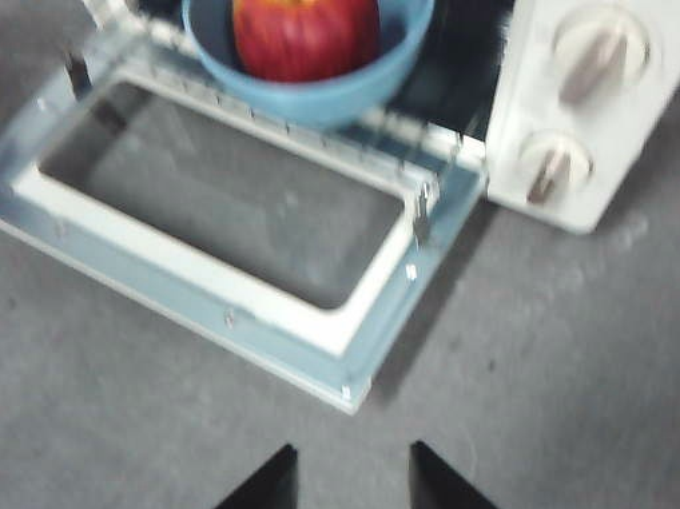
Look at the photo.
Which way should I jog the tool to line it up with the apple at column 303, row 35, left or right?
To grasp the apple at column 303, row 35, the jaws have to slide left.
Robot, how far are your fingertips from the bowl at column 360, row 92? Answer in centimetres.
From the end effector fingertips to the bowl at column 360, row 92 it is 20.6 cm.
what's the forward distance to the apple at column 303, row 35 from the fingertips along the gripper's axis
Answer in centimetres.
The approach-axis offset between the TCP and the apple at column 303, row 35 is 19.8 cm.
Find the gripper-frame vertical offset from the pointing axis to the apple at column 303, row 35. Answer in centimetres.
The vertical component of the apple at column 303, row 35's offset from the gripper axis, in the wrist image, is 9.3 cm up.
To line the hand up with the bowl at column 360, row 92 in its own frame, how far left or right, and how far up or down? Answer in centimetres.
Aligning the claw with the bowl at column 360, row 92 in gripper coordinates takes 0.3 cm right and 6.9 cm up.
